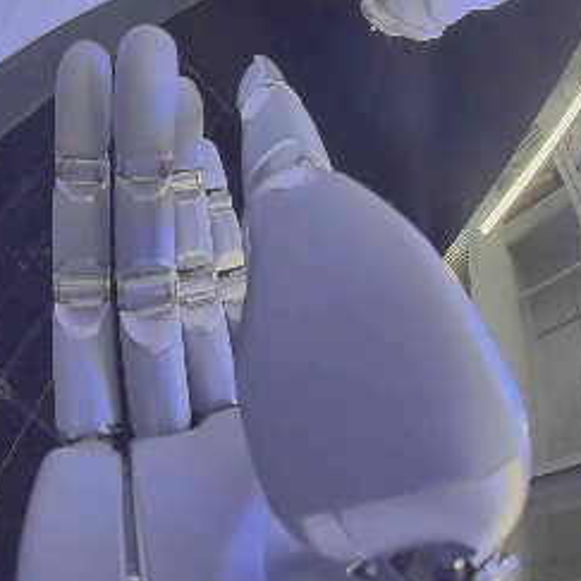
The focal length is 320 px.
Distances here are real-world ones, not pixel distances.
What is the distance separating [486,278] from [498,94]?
1.38 metres

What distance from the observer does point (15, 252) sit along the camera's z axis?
1.775 ft

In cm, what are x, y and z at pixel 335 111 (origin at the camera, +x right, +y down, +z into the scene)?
(16.1, -50.1, 104.4)

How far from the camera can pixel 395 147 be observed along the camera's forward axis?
110.5 cm

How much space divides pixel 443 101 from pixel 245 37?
73.3cm

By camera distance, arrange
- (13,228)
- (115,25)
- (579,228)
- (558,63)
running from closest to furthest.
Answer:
1. (115,25)
2. (13,228)
3. (558,63)
4. (579,228)

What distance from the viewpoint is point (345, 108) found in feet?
3.41

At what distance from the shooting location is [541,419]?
2.08 meters

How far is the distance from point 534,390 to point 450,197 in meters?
1.99

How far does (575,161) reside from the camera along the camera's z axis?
6.679 ft

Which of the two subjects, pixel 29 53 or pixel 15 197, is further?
pixel 15 197

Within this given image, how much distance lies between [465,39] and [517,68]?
0.25 meters

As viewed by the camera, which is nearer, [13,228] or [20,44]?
[20,44]

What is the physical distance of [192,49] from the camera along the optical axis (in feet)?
2.97

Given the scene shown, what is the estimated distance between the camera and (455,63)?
91.0cm

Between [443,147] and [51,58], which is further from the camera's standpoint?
[443,147]

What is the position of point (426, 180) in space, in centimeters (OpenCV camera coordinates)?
(54.5, -33.6, 117.6)

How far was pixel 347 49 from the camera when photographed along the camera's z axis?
0.92m

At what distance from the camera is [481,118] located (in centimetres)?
101.4

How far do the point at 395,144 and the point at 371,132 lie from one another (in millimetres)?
102

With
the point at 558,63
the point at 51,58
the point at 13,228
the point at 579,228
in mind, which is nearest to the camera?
the point at 51,58

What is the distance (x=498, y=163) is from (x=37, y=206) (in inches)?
61.19

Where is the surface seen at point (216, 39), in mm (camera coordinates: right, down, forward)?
(-251, -649, 897)
